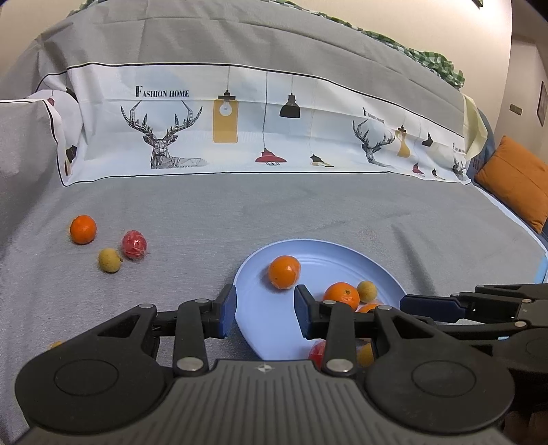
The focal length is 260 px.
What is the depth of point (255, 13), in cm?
47.6
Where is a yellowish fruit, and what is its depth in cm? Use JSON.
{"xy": [109, 258], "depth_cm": 23.3}
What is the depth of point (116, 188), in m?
0.384
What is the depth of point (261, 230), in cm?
36.4
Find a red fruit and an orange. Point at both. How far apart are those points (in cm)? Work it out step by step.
Red fruit: at (134, 243), depth ≈ 25.8 cm
Orange: at (284, 271), depth ≈ 25.9 cm
Gap in the image plane ≈ 16.9 cm
Depth gap = 25.9 - 25.8 = 0.1 cm
Total distance = sqrt(gap in the image plane^2 + depth gap^2) = sqrt(16.9^2 + 0.1^2) = 16.9 cm
